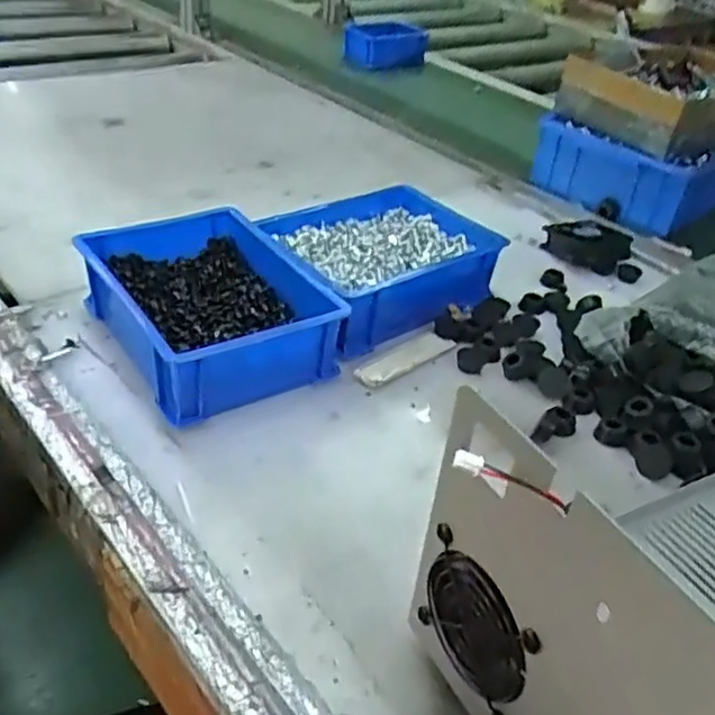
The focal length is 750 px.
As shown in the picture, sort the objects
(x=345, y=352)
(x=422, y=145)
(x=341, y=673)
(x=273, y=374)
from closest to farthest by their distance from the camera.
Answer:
(x=341, y=673)
(x=273, y=374)
(x=345, y=352)
(x=422, y=145)

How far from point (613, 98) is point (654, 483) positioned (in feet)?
1.713

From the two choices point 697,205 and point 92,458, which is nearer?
point 92,458

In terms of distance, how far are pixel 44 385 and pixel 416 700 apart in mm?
343

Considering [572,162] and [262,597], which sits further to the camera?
[572,162]

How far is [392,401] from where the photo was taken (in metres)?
0.573

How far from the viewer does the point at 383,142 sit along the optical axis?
1.059m

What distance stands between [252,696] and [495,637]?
0.411 feet

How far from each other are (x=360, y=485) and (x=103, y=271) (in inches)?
9.93

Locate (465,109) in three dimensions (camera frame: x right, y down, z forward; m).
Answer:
(0.196, -0.448, 1.348)

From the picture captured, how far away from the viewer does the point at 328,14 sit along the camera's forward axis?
1.695 m

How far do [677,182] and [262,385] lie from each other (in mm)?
537

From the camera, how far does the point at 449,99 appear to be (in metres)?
1.325

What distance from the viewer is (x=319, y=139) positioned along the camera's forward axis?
3.350ft

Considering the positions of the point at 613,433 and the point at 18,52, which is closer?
the point at 613,433

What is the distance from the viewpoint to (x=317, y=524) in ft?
1.524

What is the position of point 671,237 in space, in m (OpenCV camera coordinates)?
(0.367, -0.140, 0.872)

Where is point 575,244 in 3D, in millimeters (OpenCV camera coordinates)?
(228, -118, 782)

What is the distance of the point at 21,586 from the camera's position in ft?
4.224

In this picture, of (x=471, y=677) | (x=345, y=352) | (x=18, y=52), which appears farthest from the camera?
(x=18, y=52)

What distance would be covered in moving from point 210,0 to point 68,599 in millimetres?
1247

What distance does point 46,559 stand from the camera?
1287 mm

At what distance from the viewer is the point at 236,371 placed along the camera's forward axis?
521 mm
